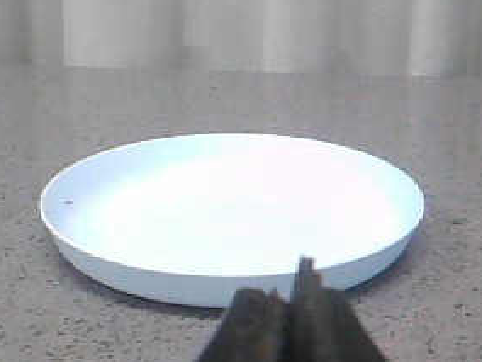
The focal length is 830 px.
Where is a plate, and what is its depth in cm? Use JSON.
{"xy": [179, 220], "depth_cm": 42.3}
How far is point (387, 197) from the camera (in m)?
0.430
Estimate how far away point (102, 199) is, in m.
0.433
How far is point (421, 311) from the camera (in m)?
0.341
